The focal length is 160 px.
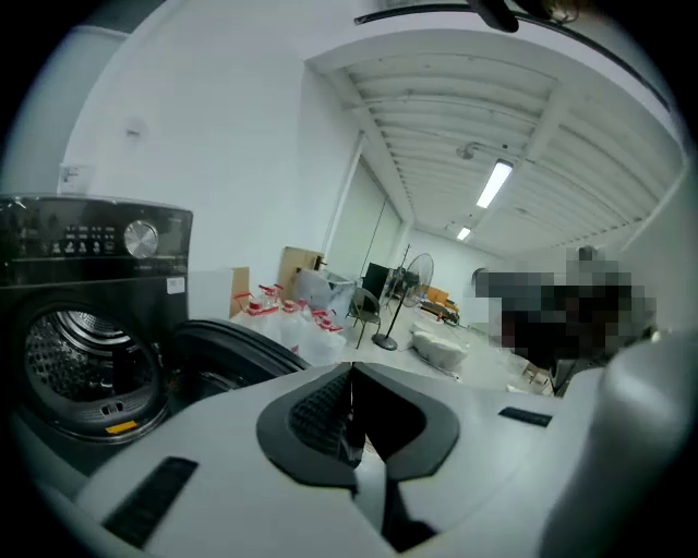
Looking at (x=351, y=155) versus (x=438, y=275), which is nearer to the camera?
(x=351, y=155)

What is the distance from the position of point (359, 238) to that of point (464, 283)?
452.6cm

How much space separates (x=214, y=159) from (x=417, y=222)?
623.2cm

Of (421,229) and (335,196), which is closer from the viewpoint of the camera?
(335,196)

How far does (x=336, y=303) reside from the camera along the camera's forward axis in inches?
68.64

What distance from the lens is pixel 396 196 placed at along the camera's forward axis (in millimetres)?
3681

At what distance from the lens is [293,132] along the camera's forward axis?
1110 mm

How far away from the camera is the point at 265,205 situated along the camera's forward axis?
1.233m

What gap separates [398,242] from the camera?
17.362ft

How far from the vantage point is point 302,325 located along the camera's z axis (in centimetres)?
103.8

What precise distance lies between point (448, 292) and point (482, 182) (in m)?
4.331

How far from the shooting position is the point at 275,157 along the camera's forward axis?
1104 mm

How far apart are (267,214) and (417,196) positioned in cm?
375.0

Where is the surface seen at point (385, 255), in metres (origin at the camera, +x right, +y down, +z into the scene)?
(1.090, -0.752, 4.958)

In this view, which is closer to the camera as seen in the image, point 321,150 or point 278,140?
point 278,140

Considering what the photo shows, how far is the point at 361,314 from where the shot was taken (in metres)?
2.300

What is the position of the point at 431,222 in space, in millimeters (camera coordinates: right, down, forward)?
(2805, -1979, 5185)

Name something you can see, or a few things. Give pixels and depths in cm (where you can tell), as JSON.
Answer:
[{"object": "machine", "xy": [94, 252]}, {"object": "standing fan", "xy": [420, 273], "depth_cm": 222.5}, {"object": "open door", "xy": [245, 342]}]
